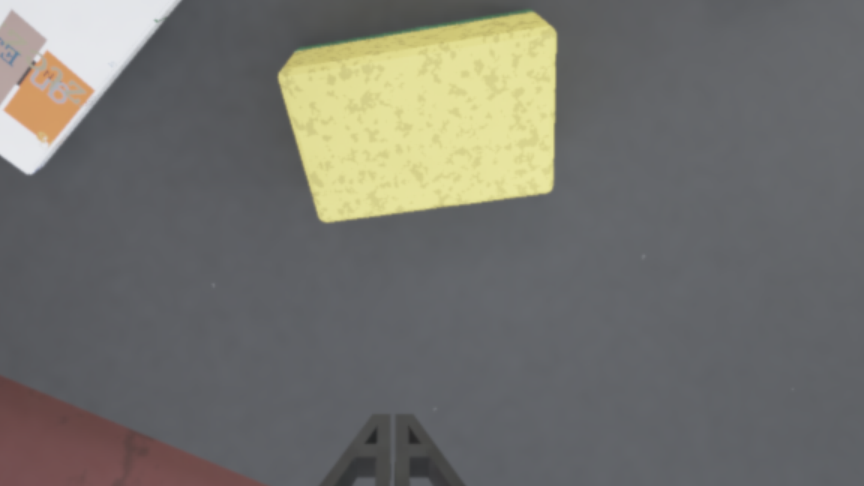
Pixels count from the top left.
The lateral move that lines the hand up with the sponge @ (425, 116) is 1.2 cm to the right.
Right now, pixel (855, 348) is 34.0 cm from the gripper tips.
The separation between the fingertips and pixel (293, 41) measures 16.3 cm.
